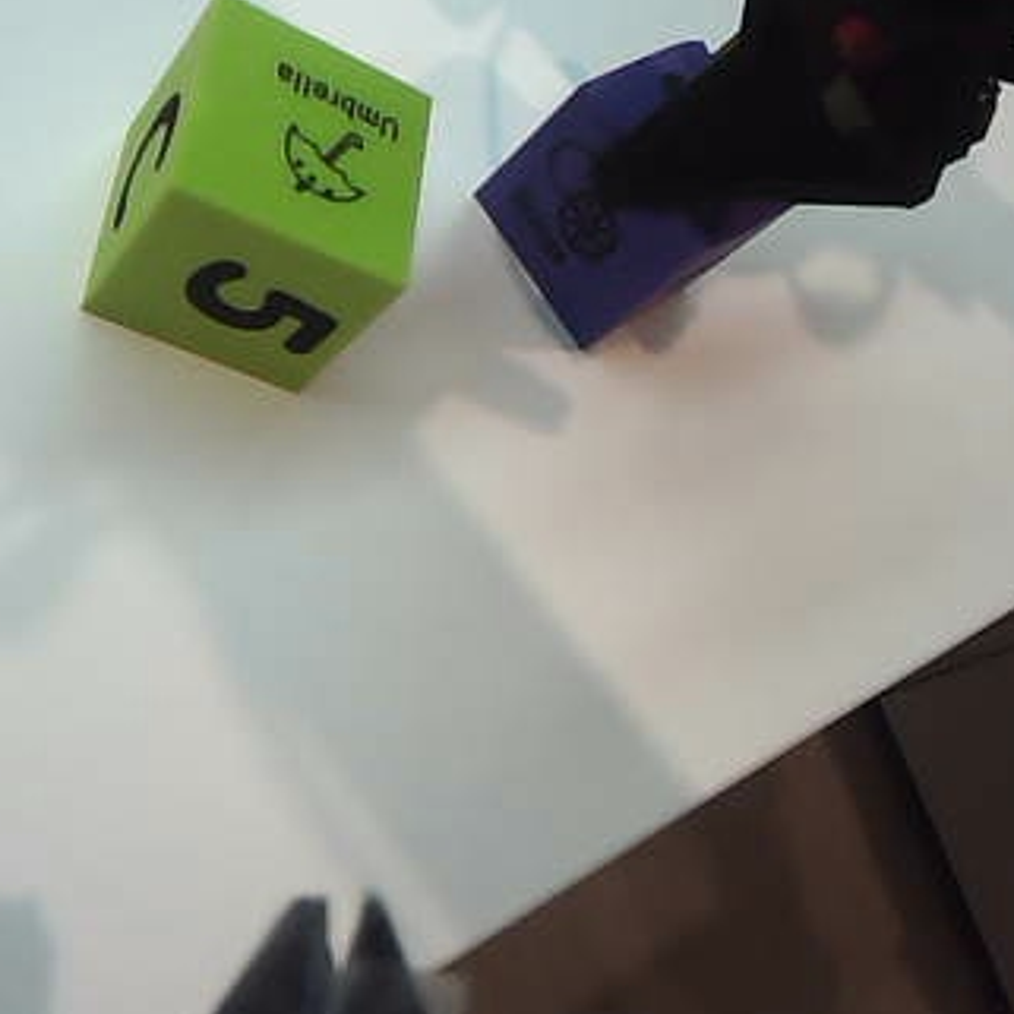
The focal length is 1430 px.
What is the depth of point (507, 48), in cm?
40.8
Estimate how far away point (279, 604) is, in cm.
29.0
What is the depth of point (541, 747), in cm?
31.0
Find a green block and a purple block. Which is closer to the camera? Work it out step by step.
Green block: pixel (257, 229), depth ≈ 26.3 cm
Purple block: pixel (601, 266), depth ≈ 35.5 cm
Depths: 26.3 < 35.5
Answer: green block
